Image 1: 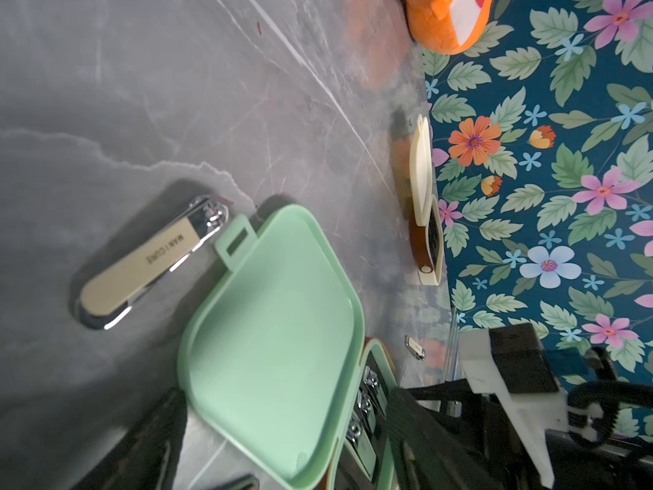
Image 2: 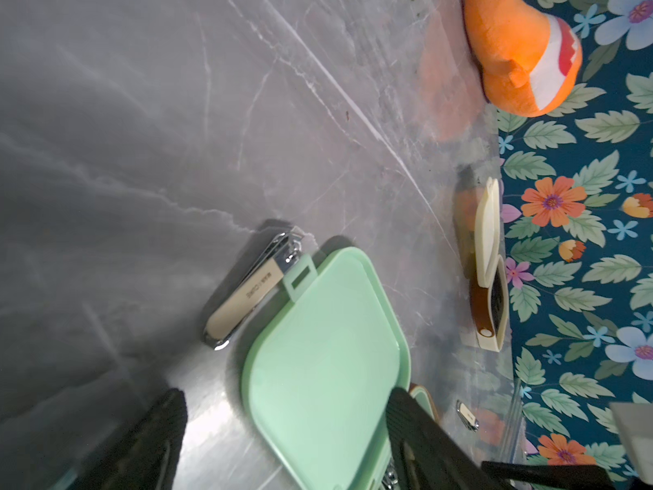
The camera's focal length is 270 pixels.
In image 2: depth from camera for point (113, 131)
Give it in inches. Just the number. 3.0
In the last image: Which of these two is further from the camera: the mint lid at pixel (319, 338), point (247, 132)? mint lid at pixel (319, 338)
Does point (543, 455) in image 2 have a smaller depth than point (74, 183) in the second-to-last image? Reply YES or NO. NO
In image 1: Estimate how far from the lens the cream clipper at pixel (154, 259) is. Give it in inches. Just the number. 3.3
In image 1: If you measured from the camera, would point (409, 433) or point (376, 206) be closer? point (409, 433)
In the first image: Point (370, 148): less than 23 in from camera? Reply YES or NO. YES
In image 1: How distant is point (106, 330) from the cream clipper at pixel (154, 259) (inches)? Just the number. 0.9
